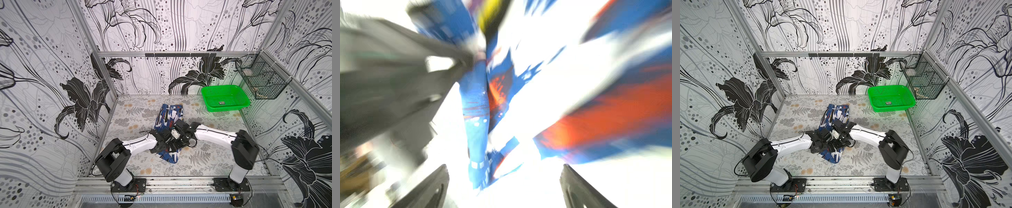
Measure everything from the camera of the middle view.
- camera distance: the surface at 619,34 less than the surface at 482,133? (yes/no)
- Yes.
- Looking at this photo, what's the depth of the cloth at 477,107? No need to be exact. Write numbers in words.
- Fifteen centimetres.
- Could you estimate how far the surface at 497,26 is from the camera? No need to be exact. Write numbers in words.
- Fourteen centimetres.
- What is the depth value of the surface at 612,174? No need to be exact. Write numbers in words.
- Twelve centimetres.
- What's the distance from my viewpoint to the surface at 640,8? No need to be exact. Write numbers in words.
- Nine centimetres.
